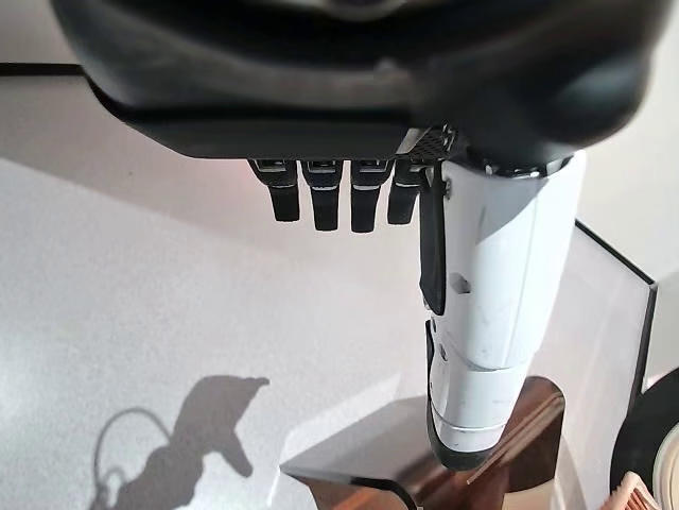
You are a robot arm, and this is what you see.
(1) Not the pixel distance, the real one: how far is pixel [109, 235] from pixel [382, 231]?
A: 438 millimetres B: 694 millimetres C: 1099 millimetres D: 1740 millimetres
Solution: B
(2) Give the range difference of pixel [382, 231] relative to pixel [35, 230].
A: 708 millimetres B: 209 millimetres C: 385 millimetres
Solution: C
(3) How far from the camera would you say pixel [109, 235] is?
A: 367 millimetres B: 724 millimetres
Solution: B
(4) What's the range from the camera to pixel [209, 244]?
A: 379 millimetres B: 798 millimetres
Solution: B
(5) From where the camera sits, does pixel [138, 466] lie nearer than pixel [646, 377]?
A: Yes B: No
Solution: A
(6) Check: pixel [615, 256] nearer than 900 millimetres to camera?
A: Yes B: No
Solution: B
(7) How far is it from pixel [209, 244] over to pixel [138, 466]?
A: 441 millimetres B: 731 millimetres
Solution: A
